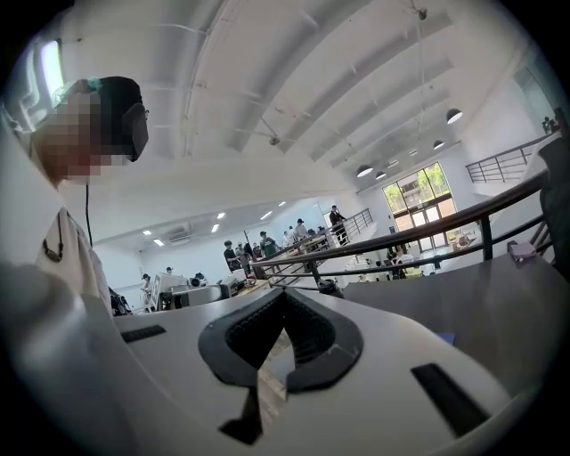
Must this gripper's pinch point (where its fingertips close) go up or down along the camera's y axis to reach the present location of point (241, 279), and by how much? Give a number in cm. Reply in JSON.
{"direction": "down", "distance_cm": 92.4}

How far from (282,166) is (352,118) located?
8.499ft

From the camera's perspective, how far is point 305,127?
119.94 inches

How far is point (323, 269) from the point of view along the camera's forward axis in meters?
3.73

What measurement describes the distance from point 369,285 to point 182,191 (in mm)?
2898

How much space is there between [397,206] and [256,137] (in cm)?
673.4

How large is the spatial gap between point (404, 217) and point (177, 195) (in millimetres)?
8283

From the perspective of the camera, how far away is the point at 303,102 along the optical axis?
239.3 centimetres

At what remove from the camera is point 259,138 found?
2.89 meters

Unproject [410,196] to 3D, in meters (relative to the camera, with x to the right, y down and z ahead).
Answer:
(5.885, -1.279, 4.971)

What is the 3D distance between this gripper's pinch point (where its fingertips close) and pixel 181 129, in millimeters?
2673

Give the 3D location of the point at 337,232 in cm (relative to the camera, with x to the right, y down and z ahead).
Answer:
(200.9, 33.3, 505.0)

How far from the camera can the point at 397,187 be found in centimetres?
528.9

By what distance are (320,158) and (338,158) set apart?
3.247 feet

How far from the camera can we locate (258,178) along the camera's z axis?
3.13m

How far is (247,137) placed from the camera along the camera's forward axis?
257.8 cm

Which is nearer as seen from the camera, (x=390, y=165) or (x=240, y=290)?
(x=240, y=290)

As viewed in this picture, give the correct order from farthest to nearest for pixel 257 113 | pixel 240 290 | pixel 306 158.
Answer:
pixel 306 158 > pixel 257 113 > pixel 240 290

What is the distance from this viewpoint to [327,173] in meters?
5.10

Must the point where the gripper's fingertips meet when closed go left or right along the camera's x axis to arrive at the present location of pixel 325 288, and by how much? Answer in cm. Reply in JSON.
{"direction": "right", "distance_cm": 20.7}

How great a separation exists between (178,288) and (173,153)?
2.99 meters

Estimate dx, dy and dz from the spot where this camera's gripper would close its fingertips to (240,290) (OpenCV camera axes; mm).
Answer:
(-649, 941, 1710)

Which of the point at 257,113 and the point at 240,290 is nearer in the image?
the point at 240,290

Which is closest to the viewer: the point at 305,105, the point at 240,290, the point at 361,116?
the point at 240,290

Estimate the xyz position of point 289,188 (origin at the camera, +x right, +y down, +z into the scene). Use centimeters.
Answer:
(12.4, -98.1, 369.3)

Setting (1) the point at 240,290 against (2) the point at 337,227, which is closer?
(1) the point at 240,290

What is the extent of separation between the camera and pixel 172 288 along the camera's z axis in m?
0.18
